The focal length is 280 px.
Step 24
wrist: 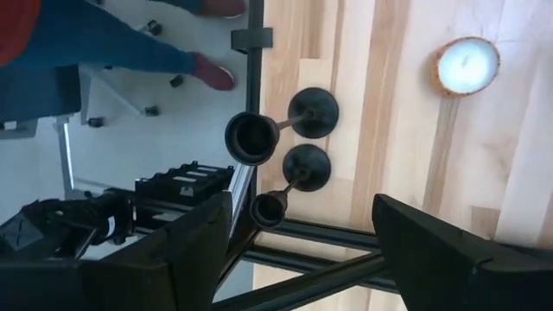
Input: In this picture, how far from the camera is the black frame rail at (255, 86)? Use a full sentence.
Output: The z-distance from the camera to the black frame rail at (255, 86) is 39.6 centimeters.
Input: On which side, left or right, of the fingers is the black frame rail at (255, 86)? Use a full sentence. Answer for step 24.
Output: Aligning the TCP with the black frame rail at (255, 86) requires a shift to the left.
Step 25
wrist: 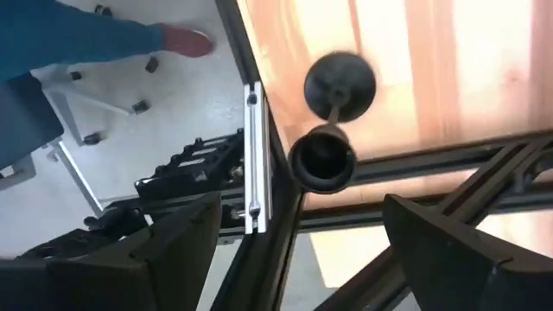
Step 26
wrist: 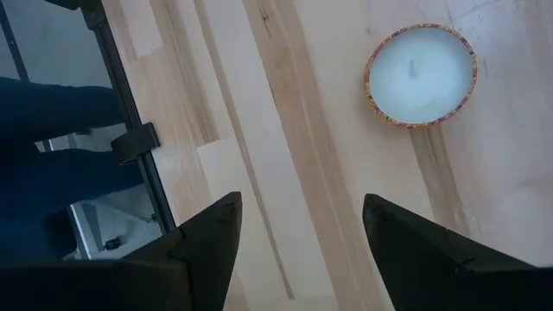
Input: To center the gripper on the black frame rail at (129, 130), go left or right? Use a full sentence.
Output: To grasp the black frame rail at (129, 130), the jaws have to slide left.
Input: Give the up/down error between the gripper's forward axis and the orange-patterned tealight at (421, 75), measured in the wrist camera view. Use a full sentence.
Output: In the wrist view, the vertical jog that puts the tool tip in line with the orange-patterned tealight at (421, 75) is 4.2 centimeters up.
